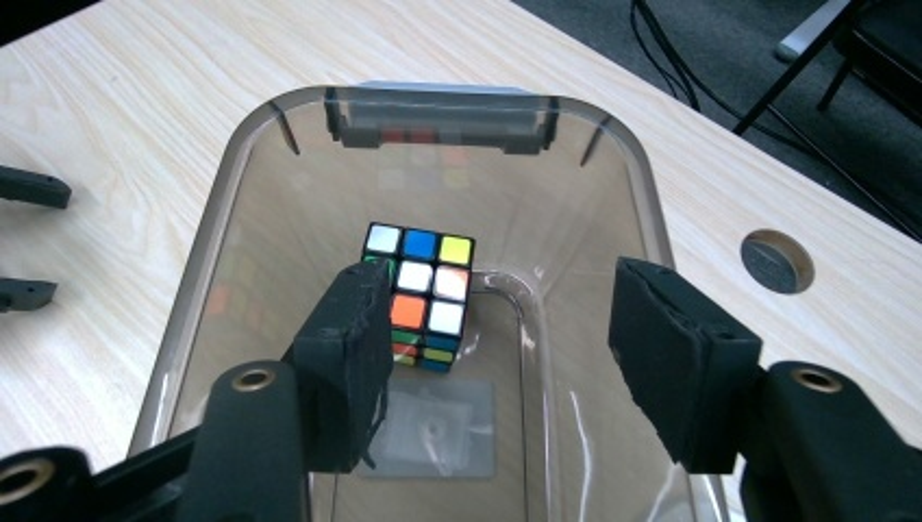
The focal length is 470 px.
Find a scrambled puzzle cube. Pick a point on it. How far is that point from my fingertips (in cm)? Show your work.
Where the fingertips would meet: pixel (497, 288), depth ≈ 11.2 cm
Scrambled puzzle cube: pixel (431, 255), depth ≈ 23.5 cm
Forward = object depth − fingertip depth = 23.5 − 11.2 = 12.3 cm
Right of the fingertips ≈ -2.3 cm
Down from the fingertips ≈ -0.9 cm
Total distance = √(forward² + right² + down²) = √(12.3² + (-2.3)² + (-0.9)²) = 12.5 cm
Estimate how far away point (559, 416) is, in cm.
26.1
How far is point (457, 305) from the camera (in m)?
0.224
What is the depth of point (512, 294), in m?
0.296
